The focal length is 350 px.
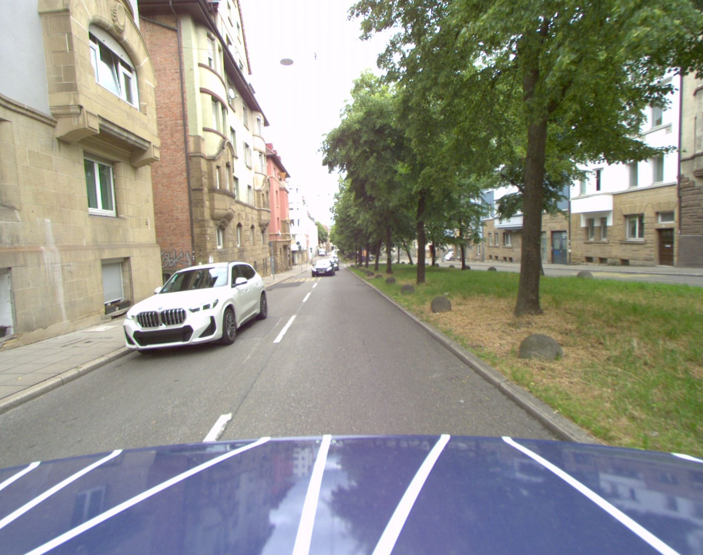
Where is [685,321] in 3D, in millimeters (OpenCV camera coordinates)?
(5946, 761, 6782)

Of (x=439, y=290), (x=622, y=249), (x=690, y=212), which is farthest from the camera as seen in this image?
(x=622, y=249)

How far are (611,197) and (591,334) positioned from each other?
22.9 m

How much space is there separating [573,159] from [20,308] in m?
11.1

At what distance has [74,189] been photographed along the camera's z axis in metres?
8.40

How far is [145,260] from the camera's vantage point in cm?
1152

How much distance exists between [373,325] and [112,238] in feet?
26.4

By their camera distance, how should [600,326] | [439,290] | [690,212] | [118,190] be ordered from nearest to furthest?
[600,326] < [118,190] < [439,290] < [690,212]

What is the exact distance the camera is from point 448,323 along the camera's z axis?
27.1ft

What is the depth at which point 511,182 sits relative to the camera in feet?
49.6

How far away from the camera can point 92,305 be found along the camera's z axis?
8.86m

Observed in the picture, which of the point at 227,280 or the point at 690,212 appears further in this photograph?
the point at 690,212

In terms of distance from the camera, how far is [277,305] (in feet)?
41.6

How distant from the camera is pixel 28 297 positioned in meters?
6.94

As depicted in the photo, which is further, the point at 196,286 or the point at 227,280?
the point at 196,286

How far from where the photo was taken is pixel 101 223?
9.41 m

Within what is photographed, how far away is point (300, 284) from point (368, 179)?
33.9 feet

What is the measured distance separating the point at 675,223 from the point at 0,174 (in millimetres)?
27994

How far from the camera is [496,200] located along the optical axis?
125 feet

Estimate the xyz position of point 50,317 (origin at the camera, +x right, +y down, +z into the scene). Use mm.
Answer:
(-6854, 894, 7510)

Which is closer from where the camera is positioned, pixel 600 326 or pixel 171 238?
pixel 600 326

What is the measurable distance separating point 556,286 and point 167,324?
457 inches

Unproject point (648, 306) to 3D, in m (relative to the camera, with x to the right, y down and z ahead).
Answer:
(6.37, 0.59, 8.11)
